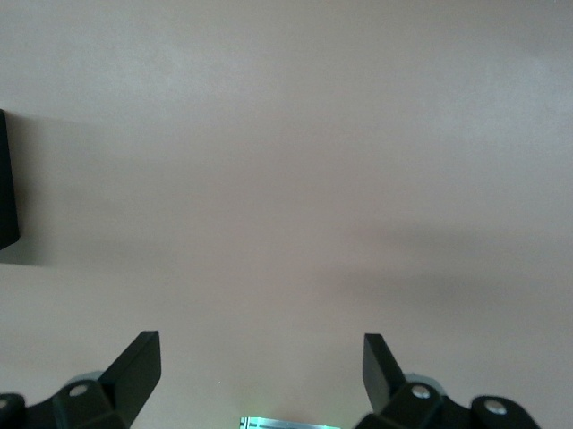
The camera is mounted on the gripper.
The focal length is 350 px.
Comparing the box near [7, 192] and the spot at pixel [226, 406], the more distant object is the spot at pixel [226, 406].
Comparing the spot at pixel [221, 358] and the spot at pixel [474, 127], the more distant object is the spot at pixel [221, 358].
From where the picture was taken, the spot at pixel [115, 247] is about 0.591 m away.
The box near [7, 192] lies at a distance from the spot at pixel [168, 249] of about 0.274 m.
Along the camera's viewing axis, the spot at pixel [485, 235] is 0.566 m out.
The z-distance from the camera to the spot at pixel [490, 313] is 0.596 m.
